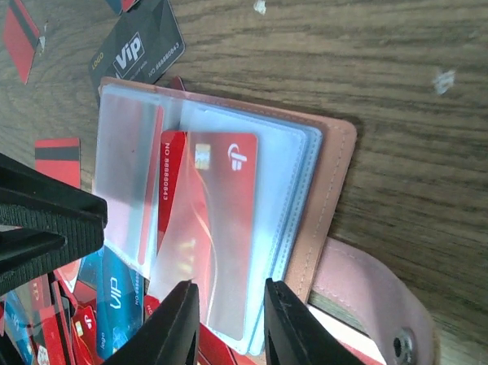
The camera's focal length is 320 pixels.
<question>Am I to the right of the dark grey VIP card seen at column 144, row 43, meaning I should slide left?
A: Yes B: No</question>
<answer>A</answer>
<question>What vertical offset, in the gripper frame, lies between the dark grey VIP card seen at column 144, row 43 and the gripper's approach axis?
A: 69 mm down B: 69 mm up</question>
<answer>B</answer>
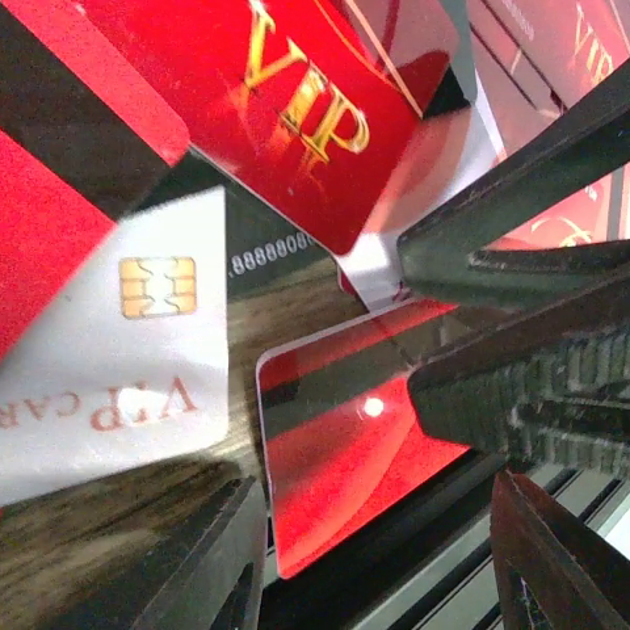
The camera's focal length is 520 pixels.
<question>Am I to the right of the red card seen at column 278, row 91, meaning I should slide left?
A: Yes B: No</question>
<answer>A</answer>
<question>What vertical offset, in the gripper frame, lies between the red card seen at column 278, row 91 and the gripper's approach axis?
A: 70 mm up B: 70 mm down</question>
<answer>A</answer>
